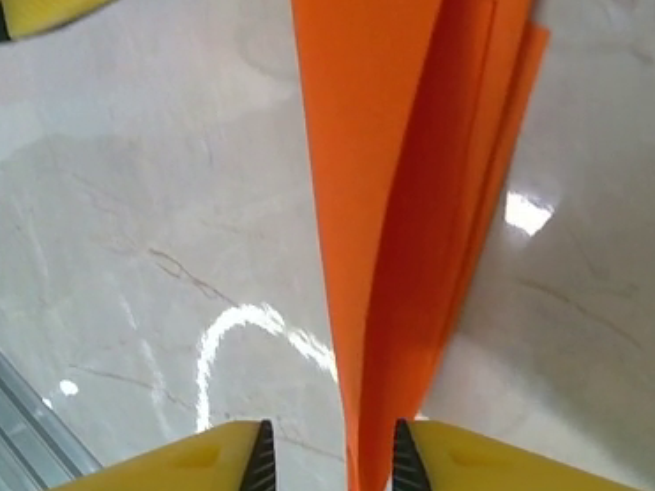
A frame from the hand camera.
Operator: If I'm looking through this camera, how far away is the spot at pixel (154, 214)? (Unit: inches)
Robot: Somewhere near 6.4 in.
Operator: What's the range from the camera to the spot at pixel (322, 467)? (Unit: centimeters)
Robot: 14.7 cm from the camera.
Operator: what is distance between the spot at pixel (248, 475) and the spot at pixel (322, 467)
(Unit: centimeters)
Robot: Roughly 7.4 cm in a straight line.
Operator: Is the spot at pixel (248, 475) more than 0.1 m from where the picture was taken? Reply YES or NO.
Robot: NO
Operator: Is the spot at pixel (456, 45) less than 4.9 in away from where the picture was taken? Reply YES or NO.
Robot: YES
